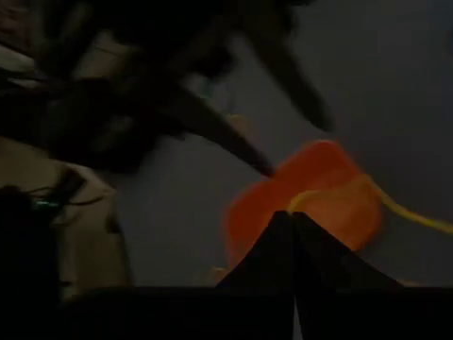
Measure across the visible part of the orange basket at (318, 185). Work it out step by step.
True span ≈ 15.6 cm
Edges: (228, 210), (373, 191)
Span in the image = √((373 - 228)² + (210 - 191)²) = 146 px
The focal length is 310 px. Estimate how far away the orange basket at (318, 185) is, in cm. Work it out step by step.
Distance = focal length × true span / span in the image = 310 × 15.6 / 146 = 33.1 cm
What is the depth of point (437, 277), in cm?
26.2
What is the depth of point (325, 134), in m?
0.367
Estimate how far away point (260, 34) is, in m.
0.149
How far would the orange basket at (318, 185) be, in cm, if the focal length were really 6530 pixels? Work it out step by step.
Distance = focal length × true span / span in the image = 6530 × 15.6 / 146 = 697.7 cm
